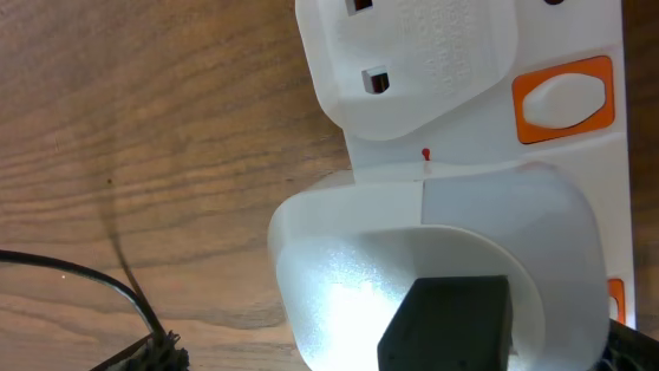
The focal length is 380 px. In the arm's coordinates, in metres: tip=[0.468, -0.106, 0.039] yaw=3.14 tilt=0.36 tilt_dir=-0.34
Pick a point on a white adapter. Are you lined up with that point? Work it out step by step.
White adapter: pixel (369, 262)
Where the gripper would land: (352, 351)
Gap right in the picture ≈ 0.007 m
Gap up in the picture ≈ 0.030 m
Picture right, in the arm's axes = (cos(yaw), sin(yaw)) = (cos(3.14), sin(3.14)) = (-1.000, 0.002)
Picture up, in the arm's axes = (-sin(yaw), cos(yaw)) = (-0.002, -1.000)
Move = gap right · picture right + gap up · picture up = 0.007 · (-1.000, 0.002) + 0.030 · (-0.002, -1.000) = (-0.007, -0.030) m
Goal = tip + move = (0.468, -0.106) + (-0.007, -0.030) = (0.461, -0.136) m
Distance to move = √((-0.007)² + (-0.030)²) = 0.031 m
Lined up (within 0.02 m)? 0.031 ≥ 0.02, so no
